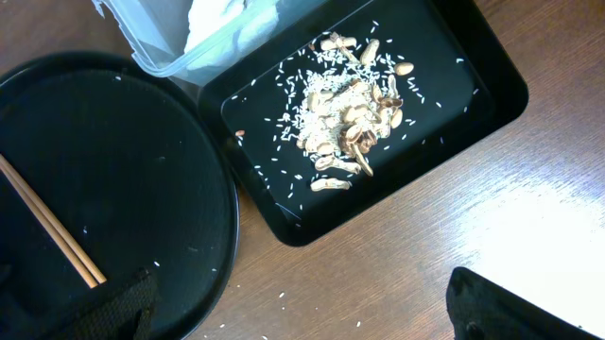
How far from point x=315, y=74 is point x=319, y=290?
A) 23.5 centimetres B) 13.0 centimetres C) 7.2 centimetres D) 42.7 centimetres

A

Judging from the image, how far is point x=27, y=311 from point x=401, y=73?
A) 160.4 centimetres B) 52.7 centimetres C) 91.9 centimetres

B

Next: depth of point x=27, y=311 minus depth of point x=401, y=73.
A) 13.4 centimetres B) 6.3 centimetres

B

From where this photo was taken, how far away is point x=403, y=17?
A) 31.5 centimetres B) 21.7 centimetres

A

how far point x=191, y=321 from point x=403, y=17
A) 40.5 centimetres B) 28.9 centimetres C) 56.9 centimetres

A

If I'm looking through this camera, how far away is point x=191, y=321?
A) 34.9 centimetres B) 22.1 centimetres C) 86.8 centimetres D) 55.0 centimetres

A

